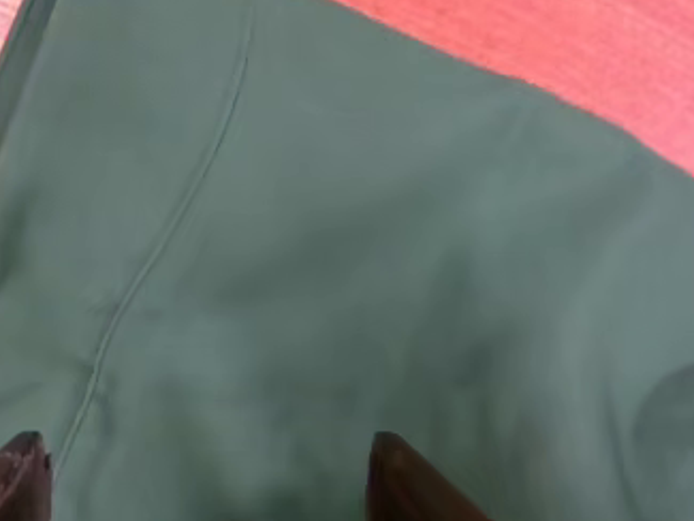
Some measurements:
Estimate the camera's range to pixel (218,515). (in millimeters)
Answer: The camera is 186 millimeters from pixel (218,515).
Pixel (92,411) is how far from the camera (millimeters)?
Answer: Close to 170 millimeters.
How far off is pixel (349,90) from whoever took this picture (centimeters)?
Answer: 18.8 centimeters.
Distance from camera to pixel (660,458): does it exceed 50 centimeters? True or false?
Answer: false
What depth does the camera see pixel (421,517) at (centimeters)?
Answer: 7.5 centimeters, roughly.
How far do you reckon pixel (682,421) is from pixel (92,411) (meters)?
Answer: Close to 0.175 meters.
